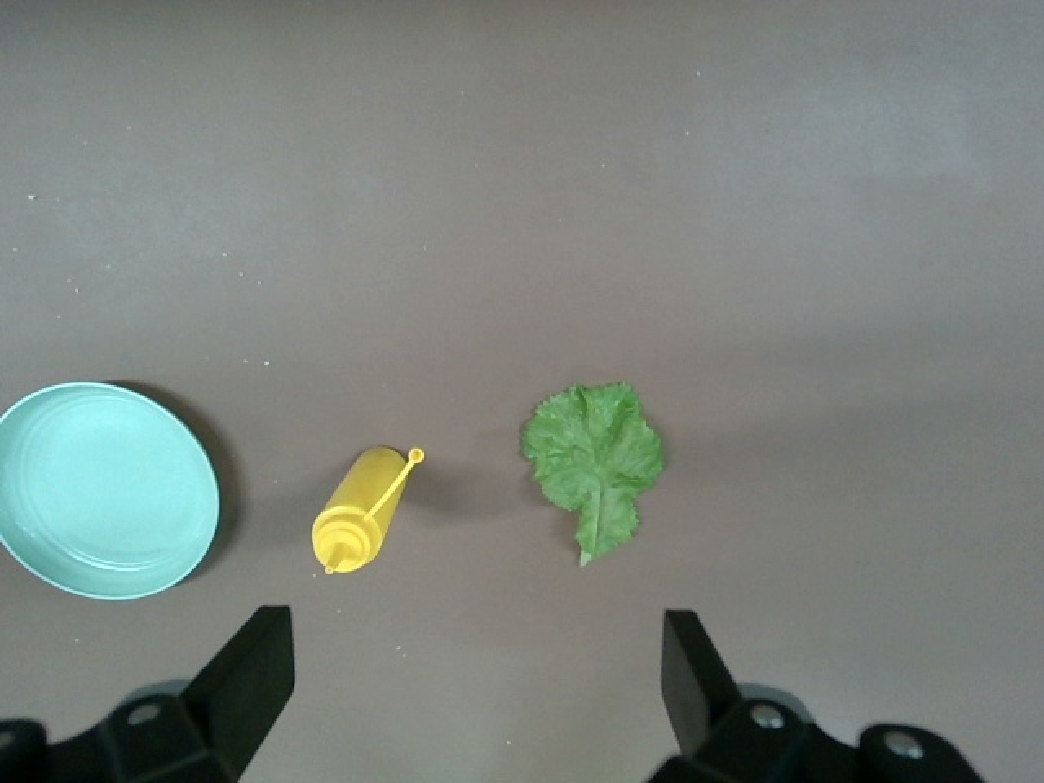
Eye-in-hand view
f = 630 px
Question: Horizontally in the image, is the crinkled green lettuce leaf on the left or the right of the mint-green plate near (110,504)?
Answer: Right.

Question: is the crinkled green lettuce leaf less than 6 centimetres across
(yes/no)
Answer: No.

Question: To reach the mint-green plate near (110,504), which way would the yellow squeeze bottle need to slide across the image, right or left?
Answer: Left.

